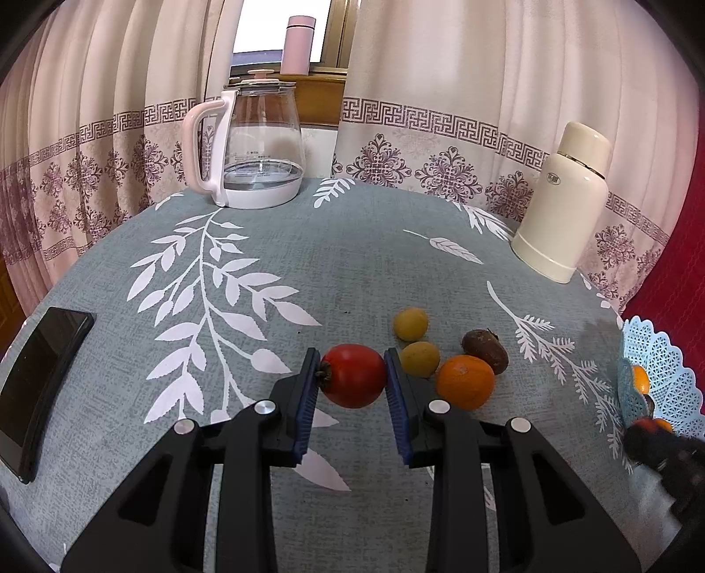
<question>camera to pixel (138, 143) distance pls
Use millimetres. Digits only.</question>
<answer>450</answer>
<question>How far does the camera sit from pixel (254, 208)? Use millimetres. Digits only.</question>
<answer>359</answer>
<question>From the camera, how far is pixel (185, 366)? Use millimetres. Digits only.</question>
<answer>153</answer>
